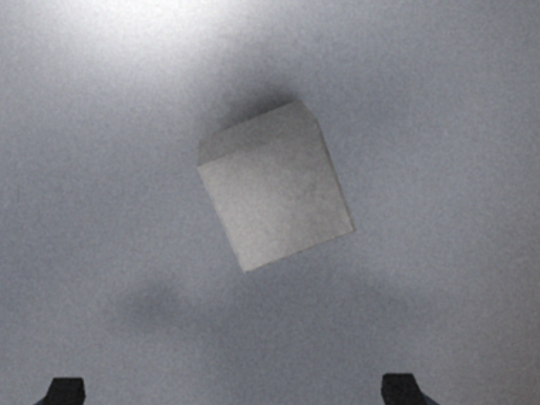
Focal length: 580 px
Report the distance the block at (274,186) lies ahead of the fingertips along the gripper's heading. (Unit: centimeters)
About 8.1 cm along the axis.
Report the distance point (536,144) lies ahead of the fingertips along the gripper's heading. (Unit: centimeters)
About 13.1 cm along the axis.
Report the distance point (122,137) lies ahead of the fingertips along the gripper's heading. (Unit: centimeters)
About 12.6 cm along the axis.
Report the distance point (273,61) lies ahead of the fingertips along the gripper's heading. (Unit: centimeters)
About 12.9 cm along the axis.
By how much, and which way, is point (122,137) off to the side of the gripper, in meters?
Should be 0.047 m left.
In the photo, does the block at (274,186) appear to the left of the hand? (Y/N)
N
